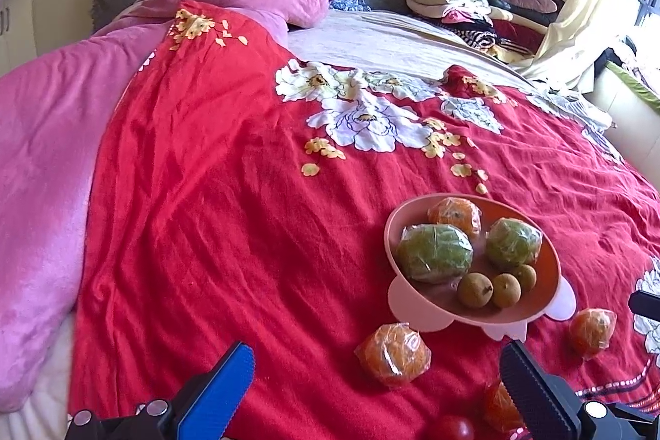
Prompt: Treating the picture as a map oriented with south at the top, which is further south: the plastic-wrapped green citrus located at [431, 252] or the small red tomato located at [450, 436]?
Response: the plastic-wrapped green citrus

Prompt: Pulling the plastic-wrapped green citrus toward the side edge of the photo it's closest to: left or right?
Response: right

